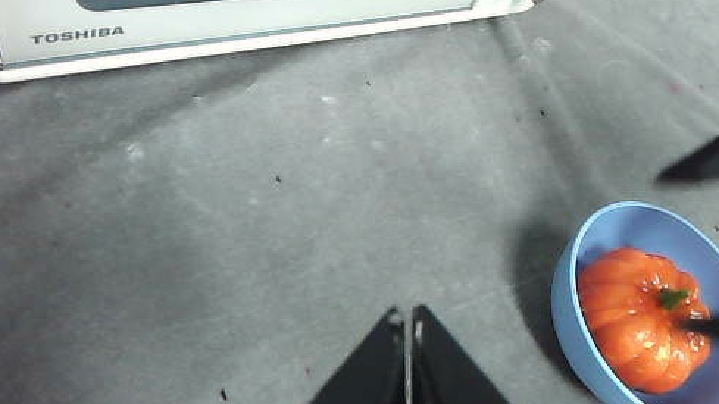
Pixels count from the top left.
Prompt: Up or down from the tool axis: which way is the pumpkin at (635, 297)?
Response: Down

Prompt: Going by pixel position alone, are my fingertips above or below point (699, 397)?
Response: Above

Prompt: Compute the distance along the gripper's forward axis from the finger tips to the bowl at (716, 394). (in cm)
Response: 21.8cm

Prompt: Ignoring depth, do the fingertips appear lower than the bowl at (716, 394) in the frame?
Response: No

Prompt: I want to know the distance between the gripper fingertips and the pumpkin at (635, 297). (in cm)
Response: 29.7cm

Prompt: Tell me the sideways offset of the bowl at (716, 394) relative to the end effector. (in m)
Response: Right: 0.179m

